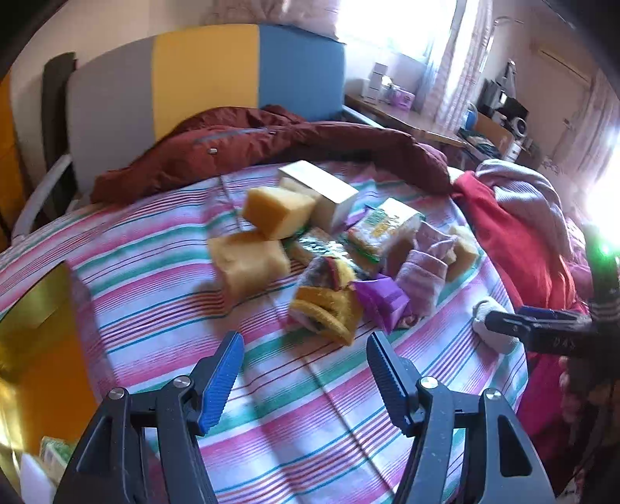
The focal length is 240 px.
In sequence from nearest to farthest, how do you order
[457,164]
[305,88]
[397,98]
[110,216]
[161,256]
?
[161,256] < [110,216] < [305,88] < [397,98] < [457,164]

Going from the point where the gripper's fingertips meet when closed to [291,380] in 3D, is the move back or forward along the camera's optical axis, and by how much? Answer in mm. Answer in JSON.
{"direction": "forward", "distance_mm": 53}

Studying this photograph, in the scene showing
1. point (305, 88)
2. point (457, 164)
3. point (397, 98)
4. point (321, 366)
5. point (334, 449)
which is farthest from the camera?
point (457, 164)

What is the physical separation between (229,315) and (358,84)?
1430mm

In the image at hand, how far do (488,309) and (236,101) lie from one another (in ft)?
3.005

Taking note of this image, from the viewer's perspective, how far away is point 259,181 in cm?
35.8

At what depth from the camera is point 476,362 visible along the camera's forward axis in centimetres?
21.2

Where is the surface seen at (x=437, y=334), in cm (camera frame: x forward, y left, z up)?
(23.3, -14.9, -7.3)

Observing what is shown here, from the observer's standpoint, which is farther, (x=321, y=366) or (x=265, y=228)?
(x=265, y=228)

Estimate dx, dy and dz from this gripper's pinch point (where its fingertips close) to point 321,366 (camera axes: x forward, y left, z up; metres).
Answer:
(0.063, -0.015, -0.049)

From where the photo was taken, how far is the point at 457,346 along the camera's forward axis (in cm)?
22.6

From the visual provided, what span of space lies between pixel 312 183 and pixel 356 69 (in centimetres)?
124.6

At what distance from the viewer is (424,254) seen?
9.28 inches

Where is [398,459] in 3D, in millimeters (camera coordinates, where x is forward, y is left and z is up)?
(144, -79, -161)

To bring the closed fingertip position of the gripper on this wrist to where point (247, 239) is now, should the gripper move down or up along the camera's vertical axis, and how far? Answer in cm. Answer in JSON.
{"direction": "up", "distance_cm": 6.5}

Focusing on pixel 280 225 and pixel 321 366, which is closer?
pixel 321 366

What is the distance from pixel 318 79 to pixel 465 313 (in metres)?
0.952

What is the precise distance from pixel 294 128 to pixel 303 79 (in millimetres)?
575

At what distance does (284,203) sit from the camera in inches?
8.54

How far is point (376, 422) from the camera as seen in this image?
166 millimetres

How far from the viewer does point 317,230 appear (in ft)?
0.916

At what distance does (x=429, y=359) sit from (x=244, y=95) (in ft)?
3.010

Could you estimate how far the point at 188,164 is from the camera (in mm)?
295

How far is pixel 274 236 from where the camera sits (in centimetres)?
23.0

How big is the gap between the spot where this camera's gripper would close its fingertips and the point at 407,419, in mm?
78

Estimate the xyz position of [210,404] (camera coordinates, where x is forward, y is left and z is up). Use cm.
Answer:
(7.1, 3.4, -4.8)

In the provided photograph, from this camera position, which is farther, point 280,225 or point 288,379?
point 280,225
